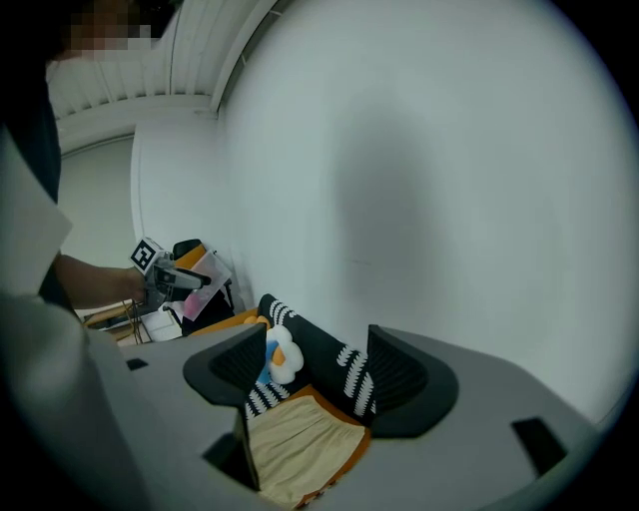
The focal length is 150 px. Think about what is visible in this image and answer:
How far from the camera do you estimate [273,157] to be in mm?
659

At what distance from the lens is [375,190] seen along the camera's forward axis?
0.338m

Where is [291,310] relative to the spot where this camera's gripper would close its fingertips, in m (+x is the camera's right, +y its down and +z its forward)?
(-0.152, 0.289, 0.735)

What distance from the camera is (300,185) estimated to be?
54.8 cm

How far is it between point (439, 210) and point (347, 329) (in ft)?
1.574

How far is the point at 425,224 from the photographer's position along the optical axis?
27.0 cm

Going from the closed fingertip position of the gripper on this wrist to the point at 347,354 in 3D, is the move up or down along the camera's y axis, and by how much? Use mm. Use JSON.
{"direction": "down", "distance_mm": 339}

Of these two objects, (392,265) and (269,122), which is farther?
(269,122)

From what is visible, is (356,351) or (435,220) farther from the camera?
(356,351)

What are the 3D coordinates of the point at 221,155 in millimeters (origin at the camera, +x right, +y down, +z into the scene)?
(-1160, -1162, 1439)

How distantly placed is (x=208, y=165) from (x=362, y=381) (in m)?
2.347

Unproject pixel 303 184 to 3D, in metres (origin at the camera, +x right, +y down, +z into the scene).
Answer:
(-0.057, -0.254, 0.534)

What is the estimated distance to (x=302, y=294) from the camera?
71.3cm

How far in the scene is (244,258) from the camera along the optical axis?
1.466m

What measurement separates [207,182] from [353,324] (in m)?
2.042

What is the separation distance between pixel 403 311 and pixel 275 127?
2.998 ft

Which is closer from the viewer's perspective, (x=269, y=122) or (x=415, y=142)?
(x=415, y=142)

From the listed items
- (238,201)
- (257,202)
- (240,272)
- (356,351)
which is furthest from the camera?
(240,272)

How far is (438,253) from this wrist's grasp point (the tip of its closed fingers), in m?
0.300

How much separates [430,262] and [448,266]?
38 mm

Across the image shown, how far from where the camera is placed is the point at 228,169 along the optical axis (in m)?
1.353

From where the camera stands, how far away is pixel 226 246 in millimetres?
1635

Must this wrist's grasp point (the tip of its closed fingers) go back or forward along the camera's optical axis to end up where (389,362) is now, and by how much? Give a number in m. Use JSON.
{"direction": "back", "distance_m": 0.046}

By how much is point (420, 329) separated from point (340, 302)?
27.1cm

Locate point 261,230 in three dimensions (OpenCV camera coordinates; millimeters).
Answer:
(-365, -142, 927)

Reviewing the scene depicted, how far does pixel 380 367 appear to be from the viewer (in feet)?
0.216

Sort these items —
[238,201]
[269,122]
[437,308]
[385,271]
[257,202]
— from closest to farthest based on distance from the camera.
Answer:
1. [437,308]
2. [385,271]
3. [269,122]
4. [257,202]
5. [238,201]
